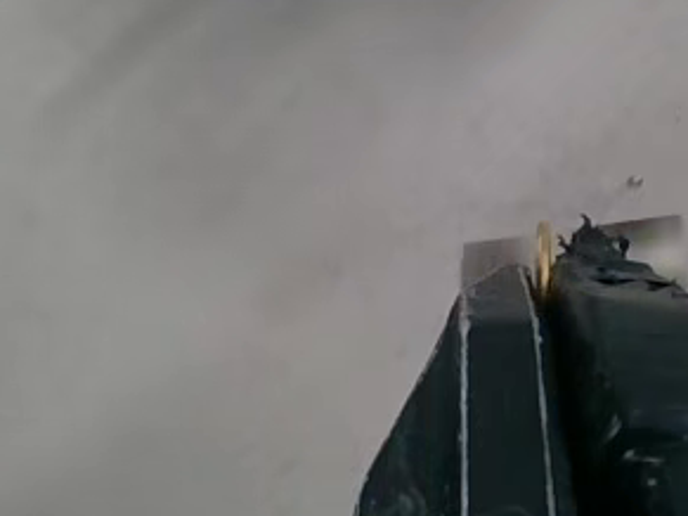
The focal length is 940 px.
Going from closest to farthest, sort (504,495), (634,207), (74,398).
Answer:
1. (504,495)
2. (634,207)
3. (74,398)

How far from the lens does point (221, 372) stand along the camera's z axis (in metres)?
0.144

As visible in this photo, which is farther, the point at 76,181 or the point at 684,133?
the point at 76,181

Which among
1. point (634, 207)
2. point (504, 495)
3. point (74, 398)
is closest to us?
point (504, 495)

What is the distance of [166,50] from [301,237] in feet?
0.181

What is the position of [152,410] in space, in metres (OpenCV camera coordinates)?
(-0.028, 0.023, 0.146)

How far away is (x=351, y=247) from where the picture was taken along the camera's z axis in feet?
0.471

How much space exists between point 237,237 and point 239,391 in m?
0.026

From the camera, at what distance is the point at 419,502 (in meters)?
0.064

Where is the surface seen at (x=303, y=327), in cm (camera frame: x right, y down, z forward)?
(-0.5, 1.0, 14.1)

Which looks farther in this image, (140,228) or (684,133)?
(140,228)

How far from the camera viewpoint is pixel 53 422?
15.3 cm

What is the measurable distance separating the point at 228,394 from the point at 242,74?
0.197 feet

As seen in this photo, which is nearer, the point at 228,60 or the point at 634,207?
the point at 634,207

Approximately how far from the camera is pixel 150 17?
187 millimetres

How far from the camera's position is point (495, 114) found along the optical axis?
0.467 feet

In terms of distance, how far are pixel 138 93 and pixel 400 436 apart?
12.4 centimetres

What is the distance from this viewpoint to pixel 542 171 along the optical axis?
5.30 inches

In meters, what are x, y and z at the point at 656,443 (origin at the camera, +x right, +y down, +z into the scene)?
(0.021, 0.013, 0.062)

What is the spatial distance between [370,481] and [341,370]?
65 mm

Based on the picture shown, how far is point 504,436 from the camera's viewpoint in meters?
0.066

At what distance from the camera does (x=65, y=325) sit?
161mm
